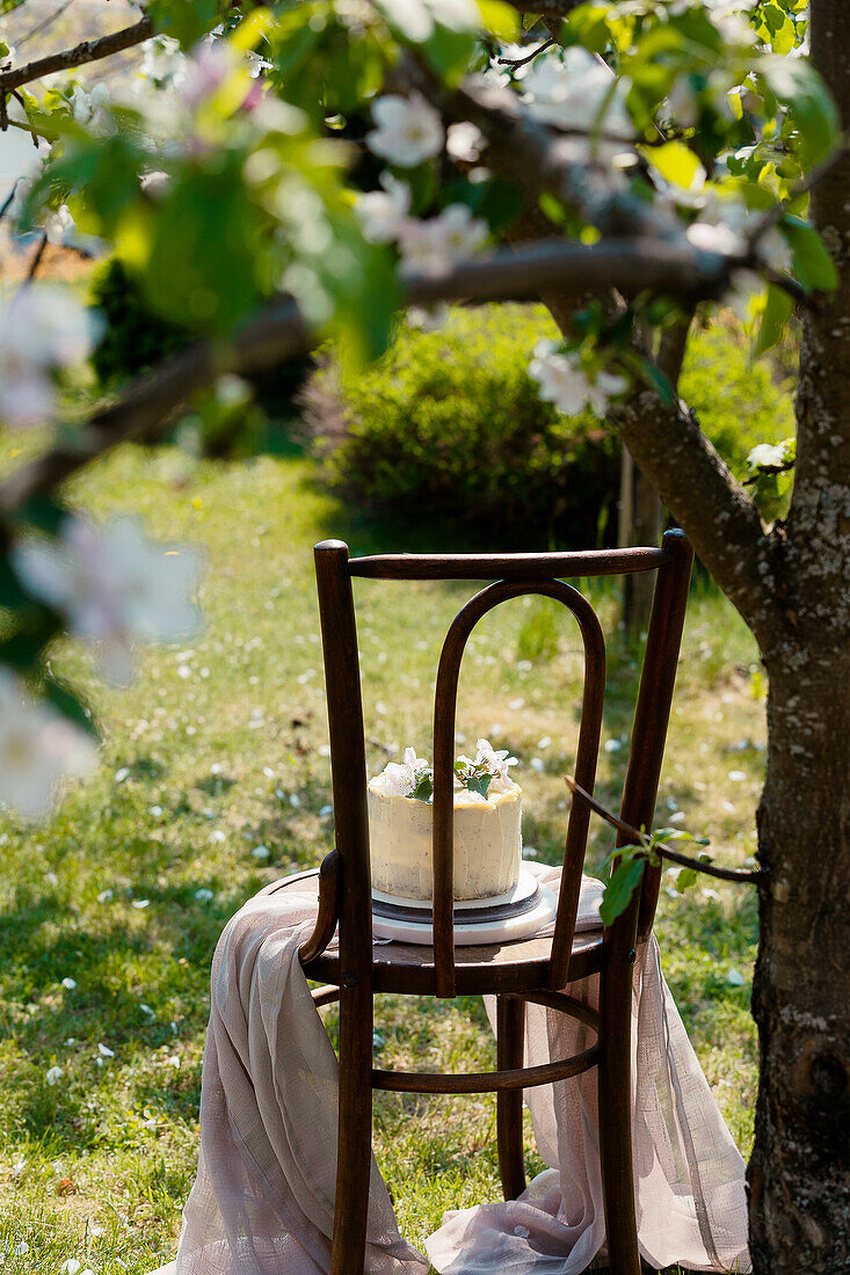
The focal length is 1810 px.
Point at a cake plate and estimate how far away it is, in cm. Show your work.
Position in the image: (469, 916)
Opposite edges: (371, 923), (557, 908)
Size in pixels = sqrt((557 - 371)^2 + (923 - 908)^2) = 187 px
Actual size: about 20.9 cm
Distance = focal length * actual size / size in pixels = 1810 * 20.9 / 187 = 202.3 cm
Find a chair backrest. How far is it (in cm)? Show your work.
Position in the image: (445, 702)
Opposite edges: (350, 982), (598, 549)
Size in pixels = sqrt((598 - 350)^2 + (982 - 549)^2) = 499 px
Actual size: about 52.0 cm
Distance = focal length * actual size / size in pixels = 1810 * 52.0 / 499 = 188.6 cm
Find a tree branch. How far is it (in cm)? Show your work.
Position in the image: (645, 410)
Opposite edges: (409, 59), (768, 640)
Size in pixels = sqrt((768 - 409)^2 + (640 - 59)^2) = 683 px
Actual size: about 62.3 cm
Distance = focal length * actual size / size in pixels = 1810 * 62.3 / 683 = 165.1 cm
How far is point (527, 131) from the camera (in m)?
1.379
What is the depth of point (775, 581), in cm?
170.9
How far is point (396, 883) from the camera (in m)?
2.071
